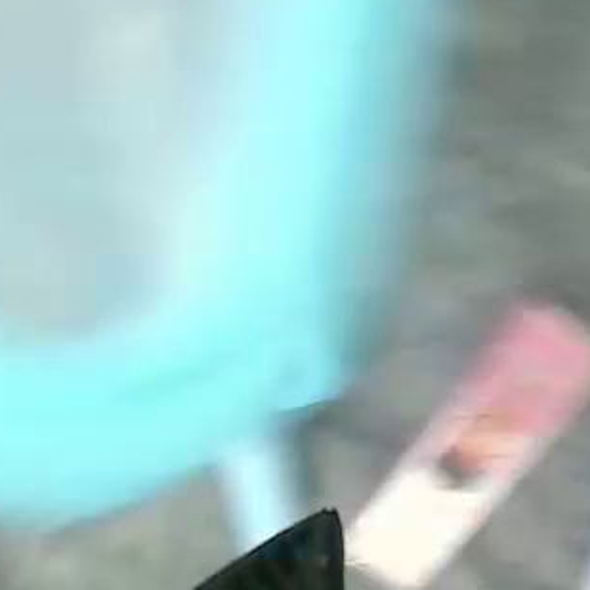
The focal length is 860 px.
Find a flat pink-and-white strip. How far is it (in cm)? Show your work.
Pixel: (487, 434)
Edge pixels: (376, 579), (580, 320)
Span in pixels = √((580 - 376)² + (579 - 320)²) = 330 px
Physical span ≈ 6.5 cm
Depth = focal length · physical span / span in pixels = 860 · 6.5 / 330 = 16.9 cm
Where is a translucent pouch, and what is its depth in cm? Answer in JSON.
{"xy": [77, 235], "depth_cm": 15.4}
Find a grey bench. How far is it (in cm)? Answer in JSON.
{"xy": [554, 142], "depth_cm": 14.8}
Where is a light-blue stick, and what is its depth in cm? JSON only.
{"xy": [268, 505], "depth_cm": 17.1}
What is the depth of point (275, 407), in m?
0.164
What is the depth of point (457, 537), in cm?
16.8
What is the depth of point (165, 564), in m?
0.176
